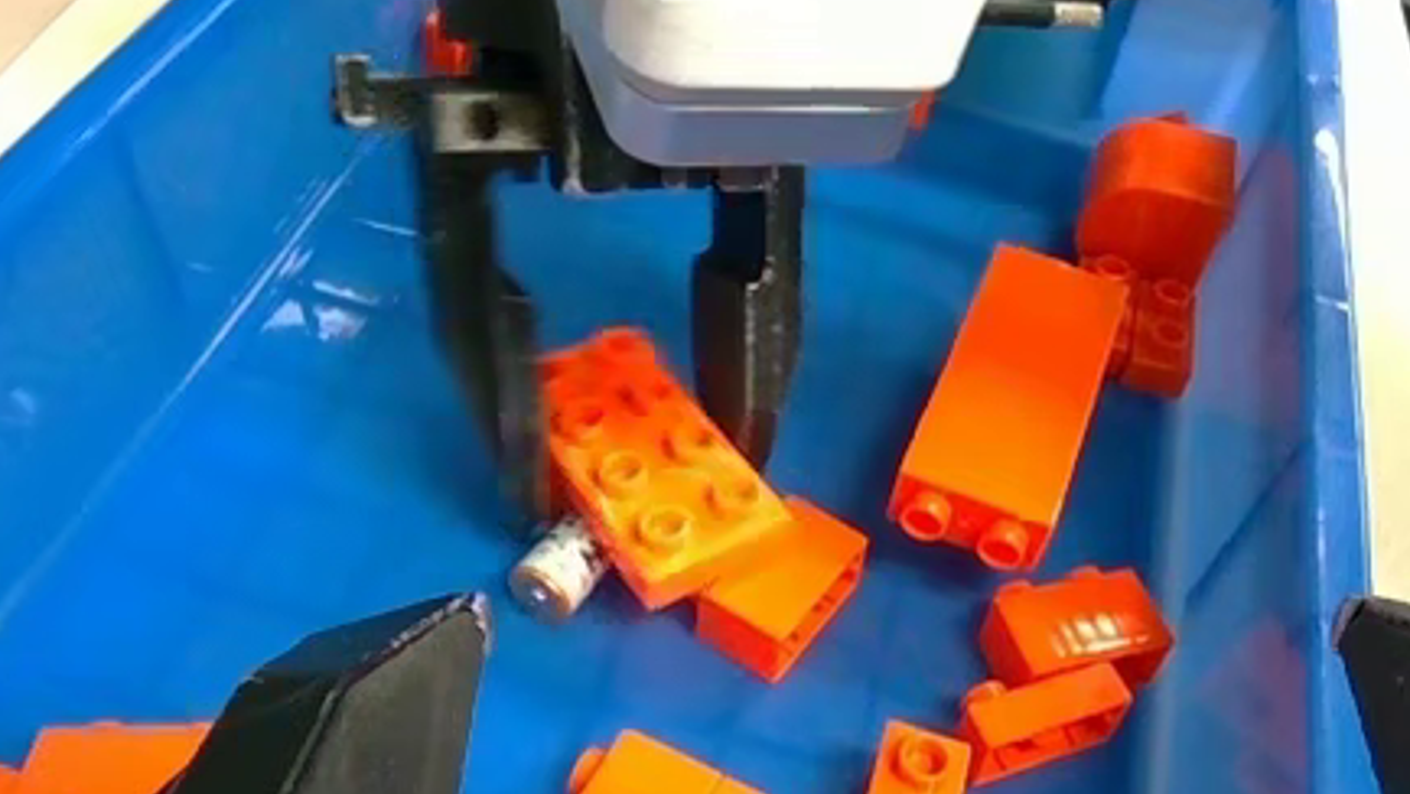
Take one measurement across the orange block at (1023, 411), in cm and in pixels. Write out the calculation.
Actual span ≈ 2.9 cm
Edges: (939, 380), (1082, 434)
Span in the image = √((1082 − 939)² + (434 − 380)²) = 153 px
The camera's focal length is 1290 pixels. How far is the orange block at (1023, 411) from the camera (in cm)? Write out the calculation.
Depth = focal length × actual span / span in the image = 1290 × 2.9 / 153 = 24.5 cm
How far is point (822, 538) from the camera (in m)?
0.235
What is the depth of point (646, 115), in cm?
14.9
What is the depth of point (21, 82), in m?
0.299
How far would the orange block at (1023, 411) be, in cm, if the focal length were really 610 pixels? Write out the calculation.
Depth = focal length × actual span / span in the image = 610 × 2.9 / 153 = 11.6 cm
